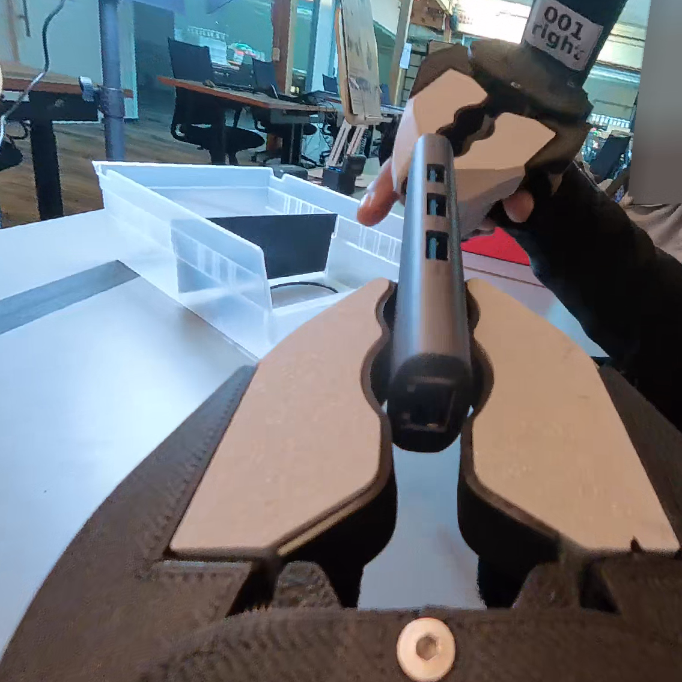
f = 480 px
Between the grey table seen at (x=9, y=429) and the spot at (x=15, y=588), the one that comes first in depth is the spot at (x=15, y=588).
The z-distance from the camera to the spot at (x=283, y=500) is 7.3 centimeters.
The grey table seen at (x=9, y=429) and the grey USB hub seen at (x=430, y=217) are 31.1 centimeters apart.
